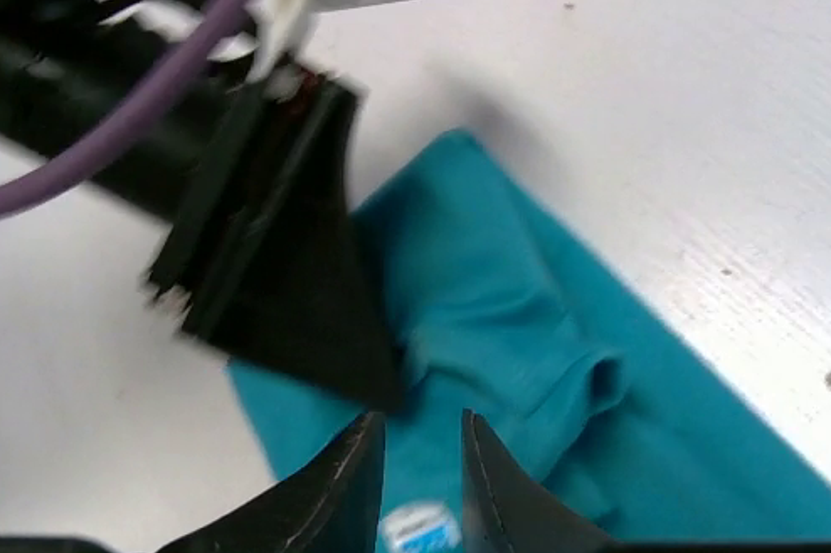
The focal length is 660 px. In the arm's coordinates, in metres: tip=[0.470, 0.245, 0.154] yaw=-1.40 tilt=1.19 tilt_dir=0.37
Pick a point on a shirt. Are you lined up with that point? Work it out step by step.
Shirt: pixel (668, 431)
Going straight down, the gripper lands at: (577, 476)
Gap right in the image ≈ 0.038 m
Gap up in the image ≈ 0.015 m
Image right, in the arm's axes = (cos(yaw), sin(yaw)) = (cos(-1.40), sin(-1.40)) = (0.170, -0.985)
Image up, in the arm's axes = (-sin(yaw), cos(yaw)) = (0.985, 0.170)
Move = gap right · image right + gap up · image up = 0.038 · (0.170, -0.985) + 0.015 · (0.985, 0.170) = (0.021, -0.035) m
Goal = tip + move = (0.470, 0.245) + (0.021, -0.035) = (0.491, 0.210) m
Length of the move = √(0.021² + (-0.035)²) = 0.041 m
Lined up (within 0.02 m)? 0.041 ≥ 0.02, so no
